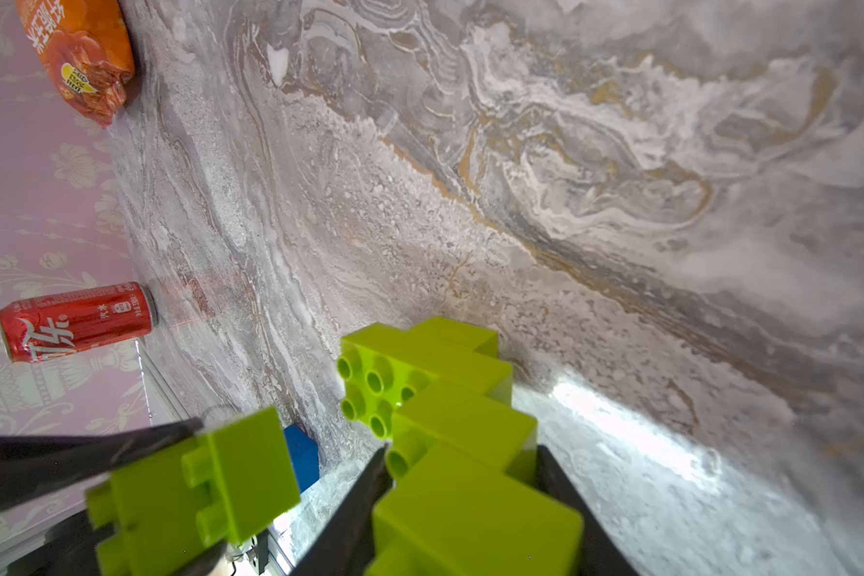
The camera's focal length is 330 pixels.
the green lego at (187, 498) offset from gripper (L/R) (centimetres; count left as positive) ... 8
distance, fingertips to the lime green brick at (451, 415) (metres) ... 0.02
